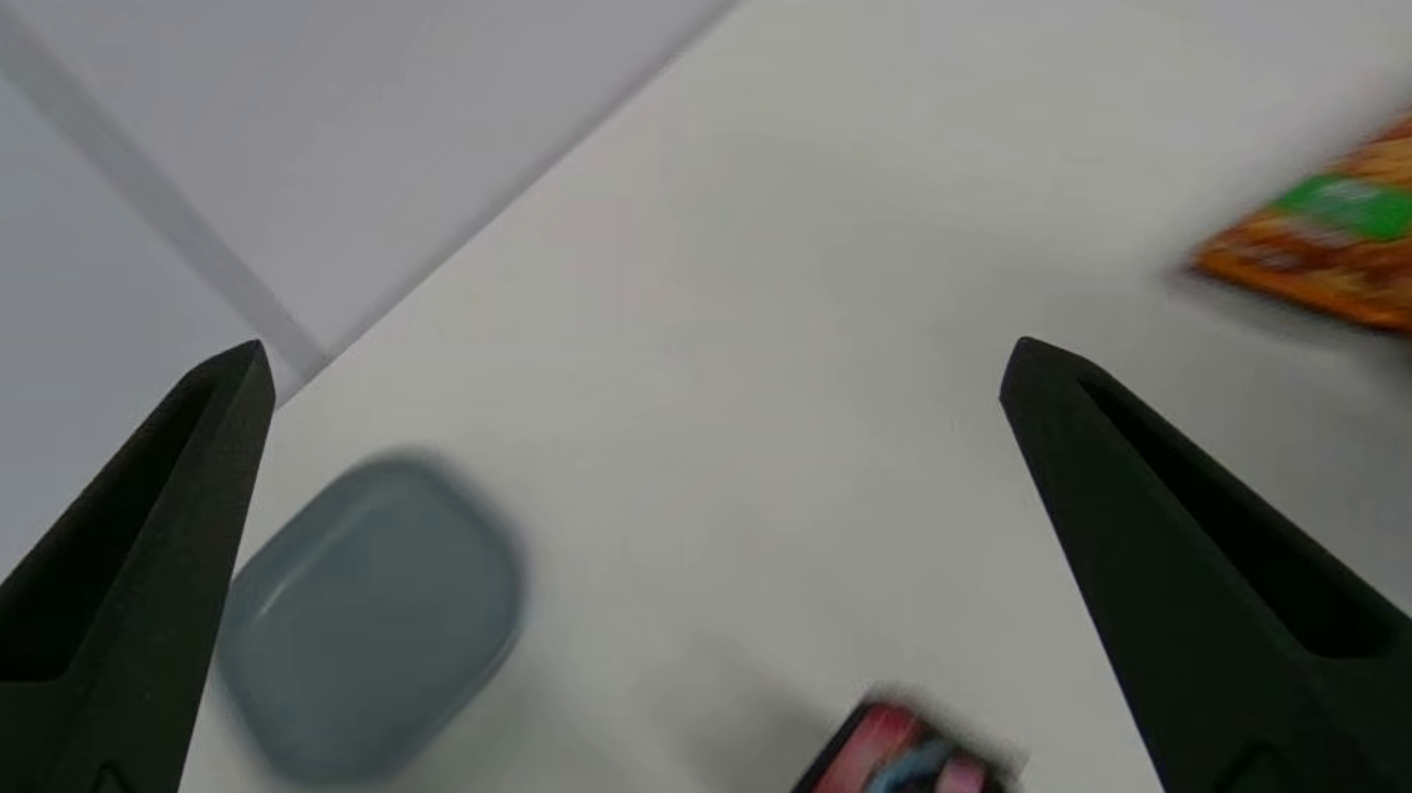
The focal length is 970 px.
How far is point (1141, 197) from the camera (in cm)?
39.5
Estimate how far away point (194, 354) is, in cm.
49.7
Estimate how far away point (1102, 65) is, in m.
0.443
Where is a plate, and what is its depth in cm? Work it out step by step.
Position in the image: (366, 619)
Endpoints: (252, 738), (486, 504)
Apparent size = sqrt((486 - 252)^2 + (738 - 504)^2) = 331 px
True size ≈ 14.1 cm
Depth = focal length * true size / apparent size = 970 * 14.1 / 331 = 41.3 cm
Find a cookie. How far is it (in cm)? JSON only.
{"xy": [1406, 253], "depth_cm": 32.3}
